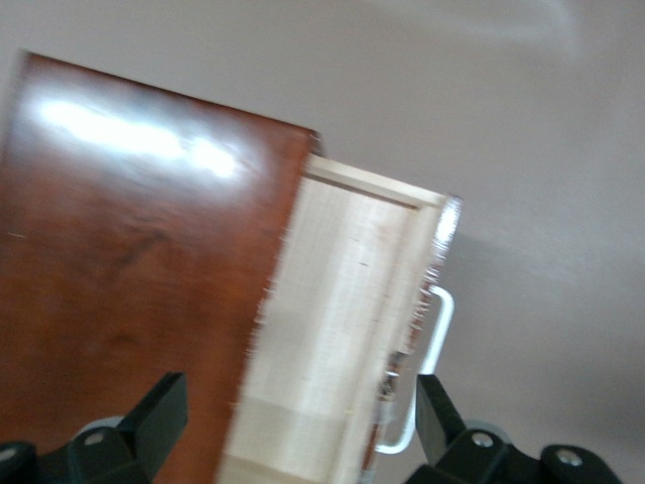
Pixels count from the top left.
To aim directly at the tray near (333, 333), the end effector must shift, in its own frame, down.
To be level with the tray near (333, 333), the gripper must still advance 228mm.
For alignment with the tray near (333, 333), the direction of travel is right.
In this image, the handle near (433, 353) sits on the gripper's right.
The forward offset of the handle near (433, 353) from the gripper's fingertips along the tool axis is 342mm.
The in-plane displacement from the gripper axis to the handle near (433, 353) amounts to 152mm to the right and 109mm down.
